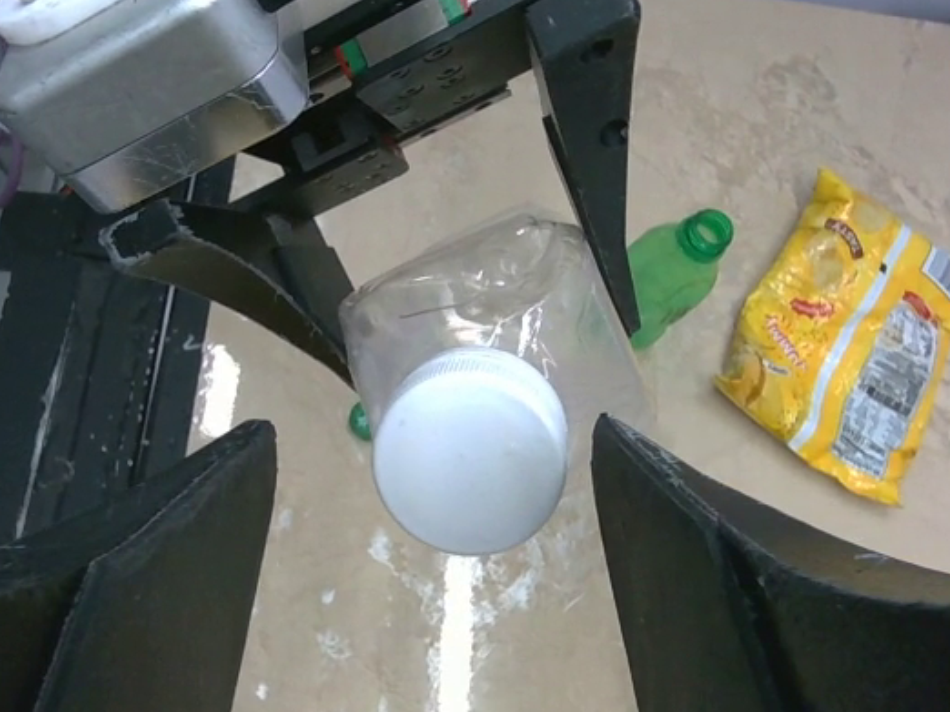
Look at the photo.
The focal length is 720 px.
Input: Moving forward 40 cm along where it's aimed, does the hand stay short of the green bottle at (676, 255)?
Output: No
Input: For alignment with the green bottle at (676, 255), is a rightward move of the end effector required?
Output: Yes
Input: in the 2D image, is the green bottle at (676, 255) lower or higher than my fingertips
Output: Higher
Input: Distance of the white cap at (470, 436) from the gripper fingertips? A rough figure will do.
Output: 1 cm
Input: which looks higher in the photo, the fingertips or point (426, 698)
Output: The fingertips
